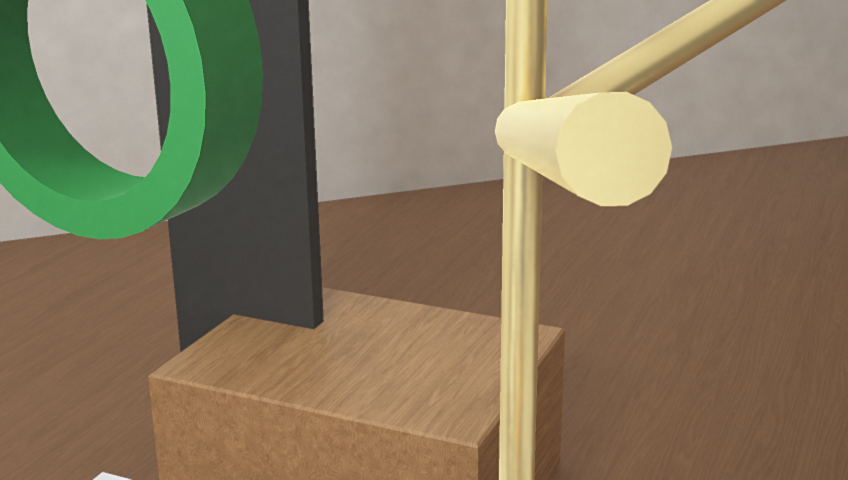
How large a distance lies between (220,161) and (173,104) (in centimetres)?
2.1

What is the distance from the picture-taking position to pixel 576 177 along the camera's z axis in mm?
123

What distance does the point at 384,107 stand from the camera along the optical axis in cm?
316.9

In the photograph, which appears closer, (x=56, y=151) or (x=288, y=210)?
(x=56, y=151)

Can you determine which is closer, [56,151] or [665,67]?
[665,67]

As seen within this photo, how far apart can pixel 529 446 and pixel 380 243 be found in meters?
2.63

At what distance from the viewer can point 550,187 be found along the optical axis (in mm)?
3294

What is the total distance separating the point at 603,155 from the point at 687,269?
8.723 ft

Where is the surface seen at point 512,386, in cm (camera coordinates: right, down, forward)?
(2.0, 3.3, 26.0)

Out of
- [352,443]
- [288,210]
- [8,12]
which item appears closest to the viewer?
[8,12]

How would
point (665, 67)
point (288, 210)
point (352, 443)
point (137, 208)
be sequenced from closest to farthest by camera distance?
1. point (665, 67)
2. point (137, 208)
3. point (352, 443)
4. point (288, 210)

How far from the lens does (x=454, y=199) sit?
10.512 ft

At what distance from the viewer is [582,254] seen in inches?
110.48

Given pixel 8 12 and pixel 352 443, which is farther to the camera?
pixel 352 443

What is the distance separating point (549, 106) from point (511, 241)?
0.327 ft

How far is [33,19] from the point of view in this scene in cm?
278.0

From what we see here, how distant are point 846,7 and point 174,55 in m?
3.65

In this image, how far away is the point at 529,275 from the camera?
0.25 meters

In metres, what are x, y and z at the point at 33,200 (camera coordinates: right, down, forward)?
(-0.113, -0.011, 0.331)

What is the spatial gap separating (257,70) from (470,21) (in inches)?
115.24

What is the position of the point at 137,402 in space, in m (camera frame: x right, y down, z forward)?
(-0.538, 0.305, 2.136)

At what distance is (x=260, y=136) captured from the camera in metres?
1.75

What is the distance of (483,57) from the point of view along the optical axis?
3220mm
